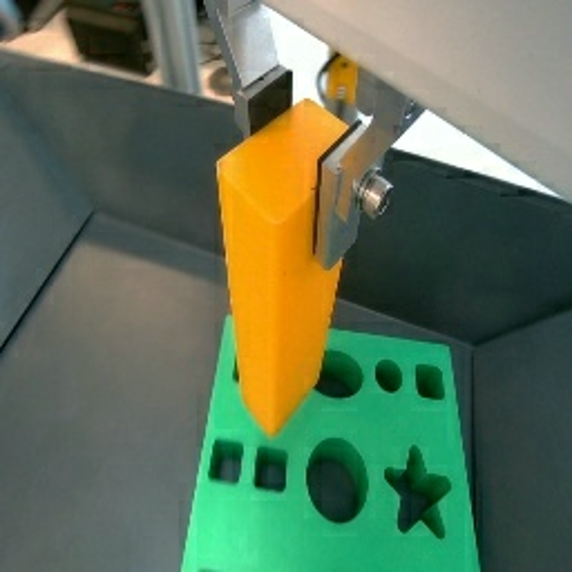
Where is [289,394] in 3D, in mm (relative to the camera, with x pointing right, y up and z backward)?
(6, -49, -210)

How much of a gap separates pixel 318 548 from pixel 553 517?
193 millimetres

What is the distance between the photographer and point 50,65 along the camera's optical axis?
1.257 feet

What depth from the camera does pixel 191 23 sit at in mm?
387

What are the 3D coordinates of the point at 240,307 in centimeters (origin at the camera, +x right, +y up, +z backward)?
(-1.8, -0.7, -16.2)

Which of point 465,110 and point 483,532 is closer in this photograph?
point 465,110

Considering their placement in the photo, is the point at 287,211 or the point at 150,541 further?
the point at 150,541

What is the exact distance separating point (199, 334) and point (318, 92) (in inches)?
10.04

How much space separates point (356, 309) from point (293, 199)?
334mm

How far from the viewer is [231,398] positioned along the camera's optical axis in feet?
1.07

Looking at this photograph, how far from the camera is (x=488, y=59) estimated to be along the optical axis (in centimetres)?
6.2

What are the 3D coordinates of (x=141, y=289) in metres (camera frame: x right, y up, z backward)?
(-0.174, -0.003, -0.440)

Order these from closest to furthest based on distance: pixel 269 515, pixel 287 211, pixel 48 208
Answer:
pixel 287 211
pixel 269 515
pixel 48 208

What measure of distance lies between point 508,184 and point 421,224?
0.259ft

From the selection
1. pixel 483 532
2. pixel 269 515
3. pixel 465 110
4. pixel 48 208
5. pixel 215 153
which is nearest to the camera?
pixel 465 110

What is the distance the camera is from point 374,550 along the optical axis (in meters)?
0.27

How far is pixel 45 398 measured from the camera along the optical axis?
1.231 feet

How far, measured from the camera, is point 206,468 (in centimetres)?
30.0

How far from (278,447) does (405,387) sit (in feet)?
0.42

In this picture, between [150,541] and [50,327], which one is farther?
[50,327]

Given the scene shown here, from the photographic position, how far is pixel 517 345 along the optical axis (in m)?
0.36

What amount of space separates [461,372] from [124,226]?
0.45m

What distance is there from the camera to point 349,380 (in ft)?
1.22
